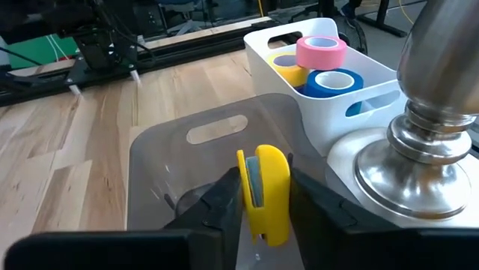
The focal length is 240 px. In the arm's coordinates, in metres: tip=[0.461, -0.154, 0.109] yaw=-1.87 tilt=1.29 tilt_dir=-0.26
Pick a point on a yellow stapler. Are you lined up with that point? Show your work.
Yellow stapler: pixel (267, 190)
Spot straight below the gripper: (267, 176)
Error right in the image ≈ -0.001 m
Error up in the image ≈ -0.012 m
Image right, in the arm's axes = (cos(yaw), sin(yaw)) = (cos(-1.87), sin(-1.87)) = (-0.295, -0.956)
Image up, in the arm's axes = (-sin(yaw), cos(yaw)) = (0.956, -0.295)
Move = error right × image right + error up × image up = -0.001 × (-0.295, -0.956) + (-0.012) × (0.956, -0.295) = (-0.011, 0.004) m
Goal = tip + move = (0.461, -0.154) + (-0.011, 0.004) = (0.450, -0.150) m
Length of the move = √((-0.011)² + 0.004²) = 0.012 m
Lined up (within 0.02 m)? 0.012 < 0.02, so yes
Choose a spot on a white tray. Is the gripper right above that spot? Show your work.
White tray: pixel (375, 94)
Spot straight below the gripper: (267, 176)
Error right in the image ≈ 0.102 m
Error up in the image ≈ 0.116 m
Image right, in the arm's axes = (cos(yaw), sin(yaw)) = (cos(-1.87), sin(-1.87)) = (-0.295, -0.956)
Image up, in the arm's axes = (-sin(yaw), cos(yaw)) = (0.956, -0.295)
Move = error right × image right + error up × image up = 0.102 × (-0.295, -0.956) + 0.116 × (0.956, -0.295) = (0.081, -0.132) m
Goal = tip + move = (0.461, -0.154) + (0.081, -0.132) = (0.542, -0.286) m
Length of the move = √(0.081² + (-0.132)²) = 0.155 m
Lined up (within 0.02 m)? 0.155 ≥ 0.02, so no
